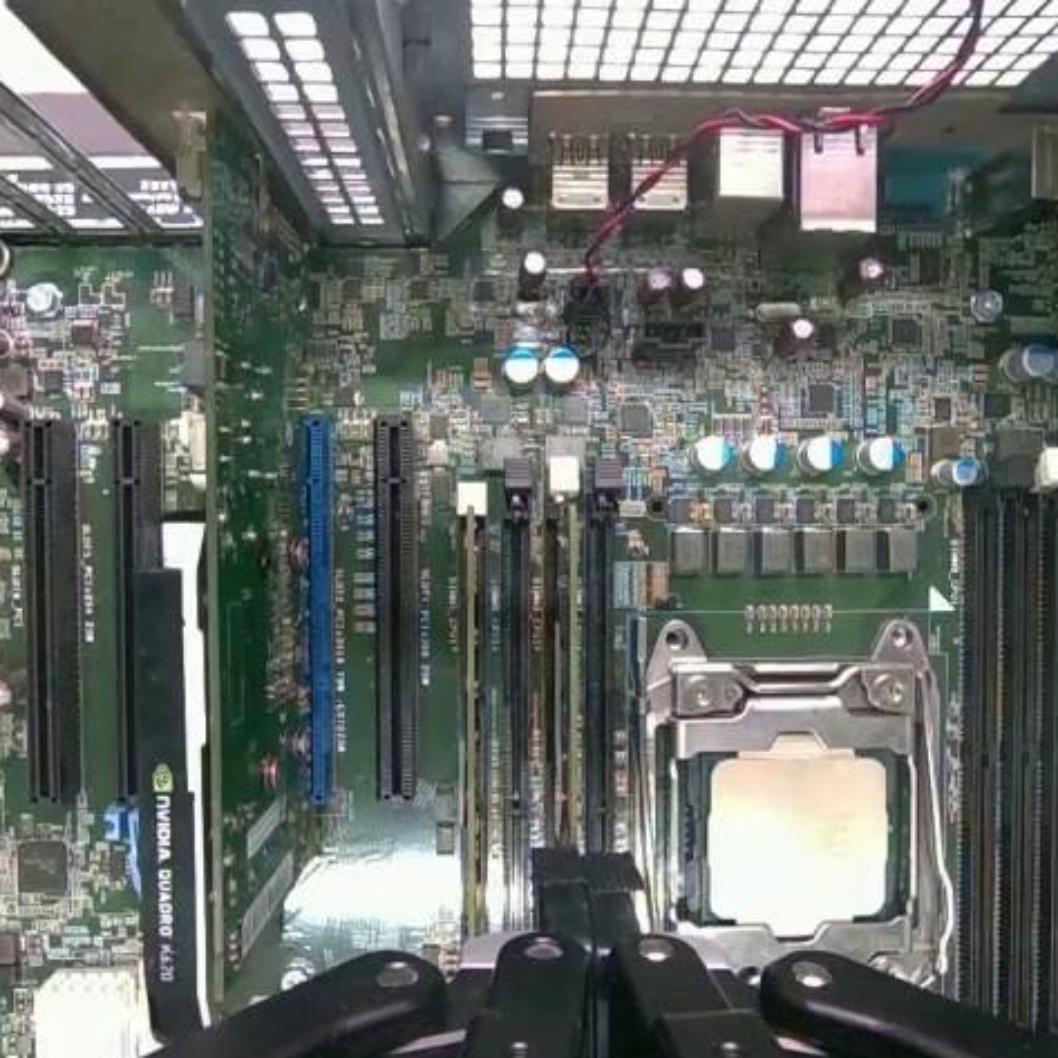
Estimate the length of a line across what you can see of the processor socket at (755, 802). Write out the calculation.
Physical size ≈ 7.1 cm
Edge pixels: (654, 806), (943, 796)
Size in the image = √((943 - 654)² + (806 - 796)²) = 289 px
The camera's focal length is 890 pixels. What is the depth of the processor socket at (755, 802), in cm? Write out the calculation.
Depth = focal length × physical size / size in the image = 890 × 7.1 / 289 = 21.9 cm
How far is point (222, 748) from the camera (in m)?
0.145
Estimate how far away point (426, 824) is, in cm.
21.6
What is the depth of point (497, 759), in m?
0.215
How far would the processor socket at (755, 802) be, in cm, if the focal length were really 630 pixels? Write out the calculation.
Depth = focal length × physical size / size in the image = 630 × 7.1 / 289 = 15.5 cm
